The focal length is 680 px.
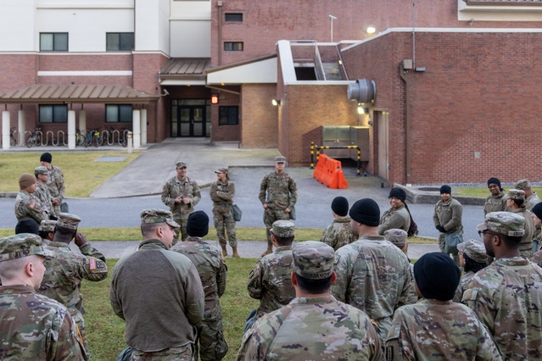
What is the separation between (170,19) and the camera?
4569 centimetres

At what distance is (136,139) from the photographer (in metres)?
39.7

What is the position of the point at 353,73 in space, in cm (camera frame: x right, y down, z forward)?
(385, -502, 3160)

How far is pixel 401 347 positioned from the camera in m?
3.97

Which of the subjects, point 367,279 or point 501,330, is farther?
point 367,279

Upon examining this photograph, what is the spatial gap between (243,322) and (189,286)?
4.32 m

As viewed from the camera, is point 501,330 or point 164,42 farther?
point 164,42

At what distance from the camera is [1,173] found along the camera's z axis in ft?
95.3

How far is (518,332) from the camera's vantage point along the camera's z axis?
14.7ft

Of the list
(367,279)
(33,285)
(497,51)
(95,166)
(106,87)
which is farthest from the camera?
(106,87)

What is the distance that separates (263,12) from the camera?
4111cm

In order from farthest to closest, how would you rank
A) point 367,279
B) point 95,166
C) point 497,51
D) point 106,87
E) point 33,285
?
point 106,87
point 95,166
point 497,51
point 367,279
point 33,285

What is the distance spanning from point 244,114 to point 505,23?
53.0ft

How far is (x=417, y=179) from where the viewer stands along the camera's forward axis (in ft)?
79.5

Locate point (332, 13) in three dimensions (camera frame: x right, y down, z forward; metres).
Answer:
(3.74, -10.05, 40.87)

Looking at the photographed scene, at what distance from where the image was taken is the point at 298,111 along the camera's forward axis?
30.5m

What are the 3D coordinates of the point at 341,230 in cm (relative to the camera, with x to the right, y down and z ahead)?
(83, 59, 797)

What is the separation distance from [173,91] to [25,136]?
10.1 meters

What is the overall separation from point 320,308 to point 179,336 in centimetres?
183

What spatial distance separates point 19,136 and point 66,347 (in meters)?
39.5

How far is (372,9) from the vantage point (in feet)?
134

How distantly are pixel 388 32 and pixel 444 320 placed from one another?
21586 millimetres

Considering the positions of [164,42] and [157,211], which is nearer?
[157,211]
